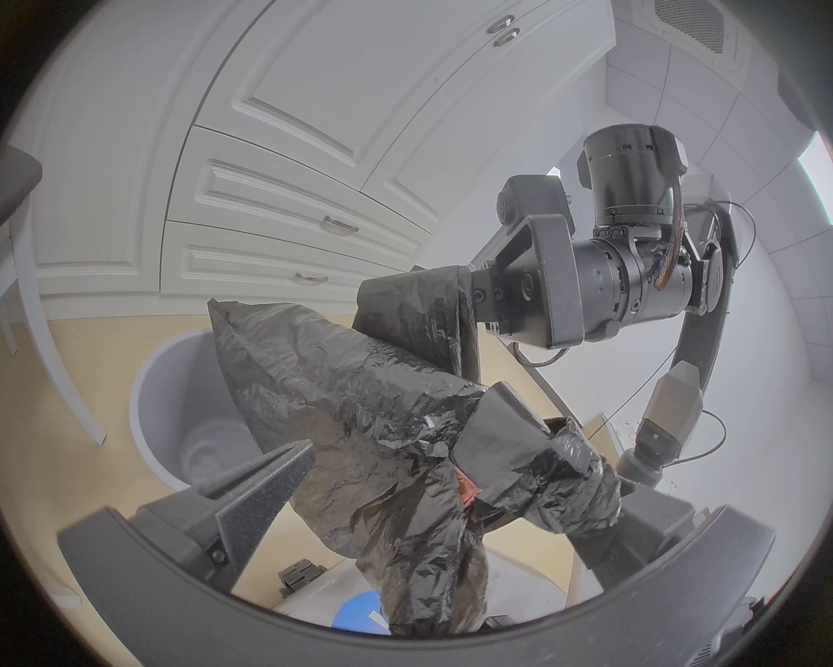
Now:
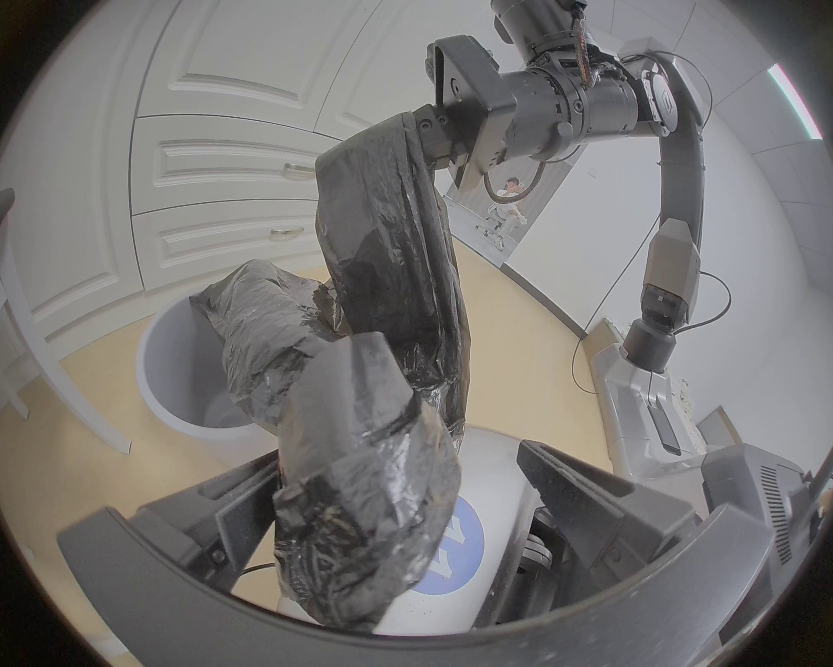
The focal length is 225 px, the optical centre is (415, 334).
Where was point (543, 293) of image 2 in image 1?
[545, 380]
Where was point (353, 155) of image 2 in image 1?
[381, 313]
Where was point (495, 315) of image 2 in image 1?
hidden
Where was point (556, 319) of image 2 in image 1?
[553, 408]
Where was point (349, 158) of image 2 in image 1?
[376, 315]
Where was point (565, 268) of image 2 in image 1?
[571, 359]
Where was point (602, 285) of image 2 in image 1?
[605, 381]
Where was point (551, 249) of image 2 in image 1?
hidden
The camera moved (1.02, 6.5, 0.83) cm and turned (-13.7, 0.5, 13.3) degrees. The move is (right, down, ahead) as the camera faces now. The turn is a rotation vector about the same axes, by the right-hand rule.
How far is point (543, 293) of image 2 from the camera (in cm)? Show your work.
In image 1: (545, 380)
Lens distortion: too large to triangulate
Depth ≈ 196.9 cm
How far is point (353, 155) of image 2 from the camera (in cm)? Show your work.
In image 1: (381, 313)
Lens distortion: too large to triangulate
Depth ≈ 10.0 cm
